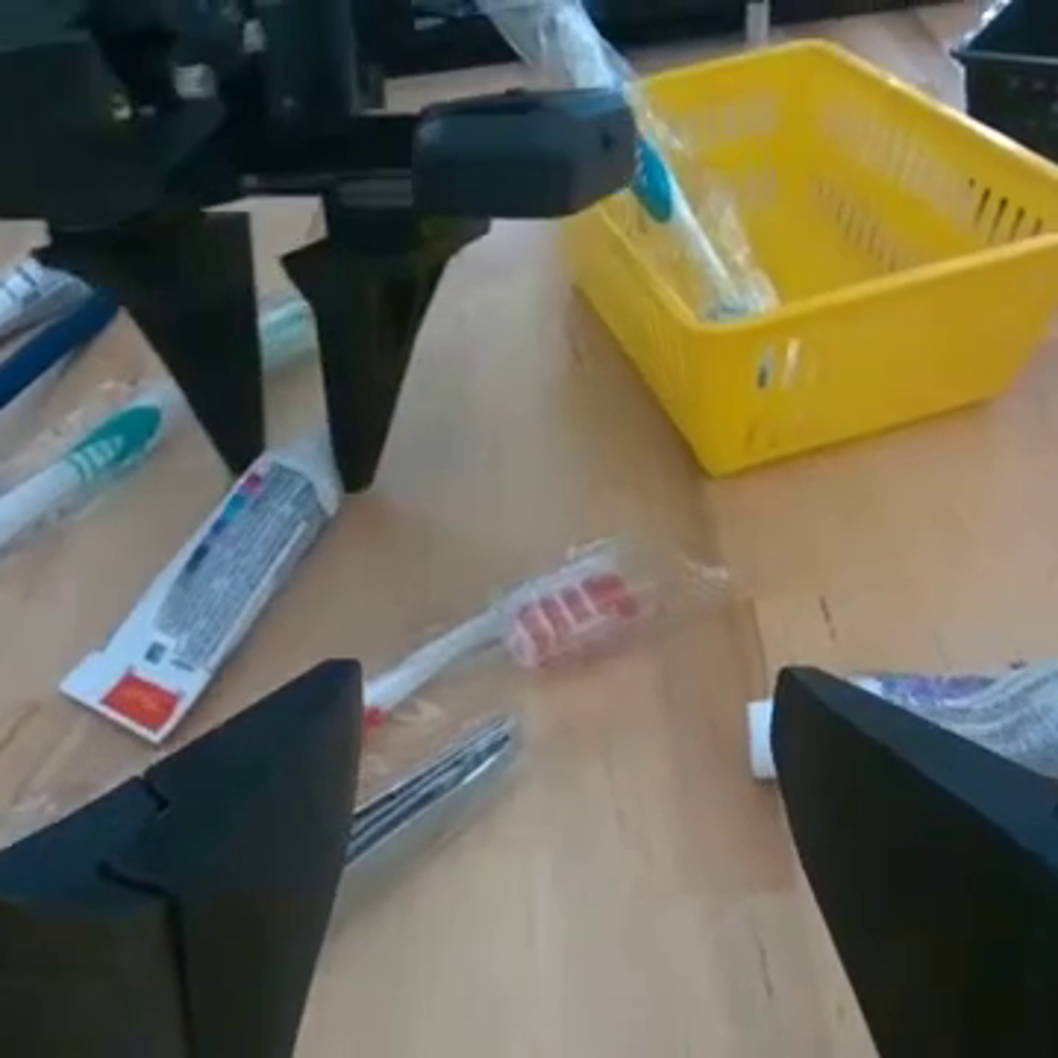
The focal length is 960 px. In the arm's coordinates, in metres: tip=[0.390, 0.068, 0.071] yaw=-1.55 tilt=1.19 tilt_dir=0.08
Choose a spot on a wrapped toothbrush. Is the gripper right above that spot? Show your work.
Wrapped toothbrush: pixel (668, 192)
Where the gripper would land: (627, 999)
Offset right in the picture ≈ 0.034 m
Offset up in the picture ≈ 0.213 m
Picture right, in the arm's axes = (cos(yaw), sin(yaw)) = (cos(-1.55), sin(-1.55)) = (0.021, -1.000)
Picture up, in the arm's axes = (-sin(yaw), cos(yaw)) = (1.000, 0.021)
Move = offset right × picture right + offset up × picture up = 0.034 × (0.021, -1.000) + 0.213 × (1.000, 0.021) = (0.214, -0.030) m
Target = tip + move = (0.390, 0.068) + (0.214, -0.030) = (0.604, 0.038) m
Length of the move = √(0.214² + (-0.030)²) = 0.216 m
Lined up (within 0.02 m)? 0.216 ≥ 0.02, so no
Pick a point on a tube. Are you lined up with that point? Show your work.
Tube: pixel (207, 583)
Where the gripper would land: (627, 999)
Offset right in the picture ≈ -0.097 m
Offset up in the picture ≈ 0.102 m
Picture right, in the arm's axes = (cos(yaw), sin(yaw)) = (cos(-1.55), sin(-1.55)) = (0.021, -1.000)
Picture up, in the arm's axes = (-sin(yaw), cos(yaw)) = (1.000, 0.021)
Move = offset right × picture right + offset up × picture up = -0.097 × (0.021, -1.000) + 0.102 × (1.000, 0.021) = (0.100, 0.099) m
Target = tip + move = (0.390, 0.068) + (0.100, 0.099) = (0.490, 0.167) m
Length of the move = √(0.100² + 0.099²) = 0.141 m
Lined up (within 0.02 m)? 0.141 ≥ 0.02, so no
